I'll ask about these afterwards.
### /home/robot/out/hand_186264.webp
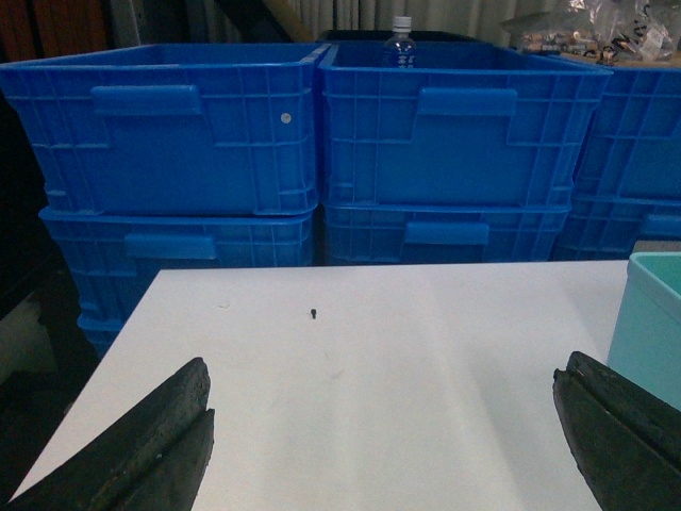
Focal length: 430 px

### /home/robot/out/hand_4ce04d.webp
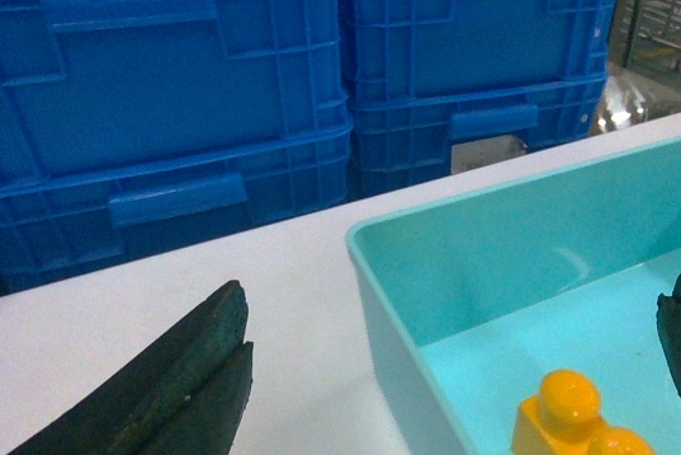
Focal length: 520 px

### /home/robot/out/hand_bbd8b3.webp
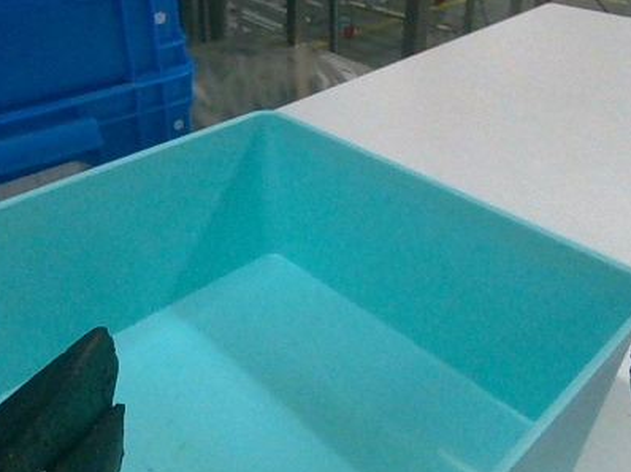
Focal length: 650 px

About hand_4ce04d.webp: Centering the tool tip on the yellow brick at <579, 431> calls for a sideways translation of 57mm right.
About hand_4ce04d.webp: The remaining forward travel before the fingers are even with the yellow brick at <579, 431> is 50mm.
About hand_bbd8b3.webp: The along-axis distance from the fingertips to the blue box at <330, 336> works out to 191mm.
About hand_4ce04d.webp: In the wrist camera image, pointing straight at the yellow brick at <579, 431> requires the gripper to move down.
